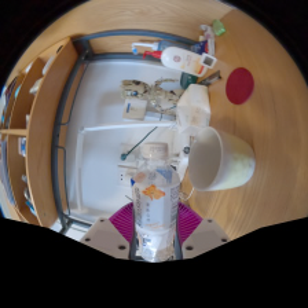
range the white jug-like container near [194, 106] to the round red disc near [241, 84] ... 14 centimetres.
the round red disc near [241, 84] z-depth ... 15 centimetres.
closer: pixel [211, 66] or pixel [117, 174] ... Pixel [211, 66].
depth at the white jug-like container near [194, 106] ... 27 centimetres.
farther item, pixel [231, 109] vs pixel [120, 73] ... Pixel [120, 73].
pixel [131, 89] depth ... 32 centimetres.
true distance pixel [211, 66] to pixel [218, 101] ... 12 centimetres.
